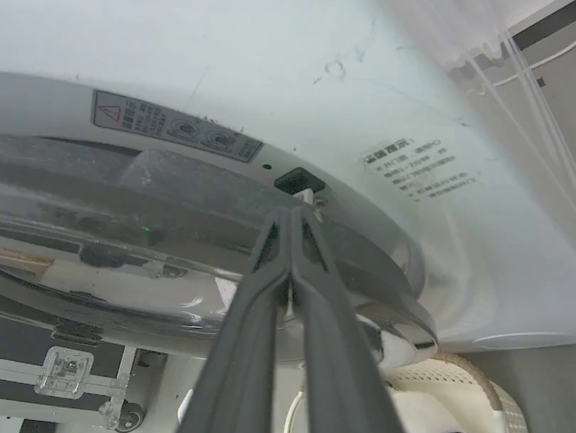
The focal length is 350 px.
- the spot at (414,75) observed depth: 4.3in
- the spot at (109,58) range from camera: 4.4in
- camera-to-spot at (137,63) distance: 4.5in
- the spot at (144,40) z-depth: 4.1in
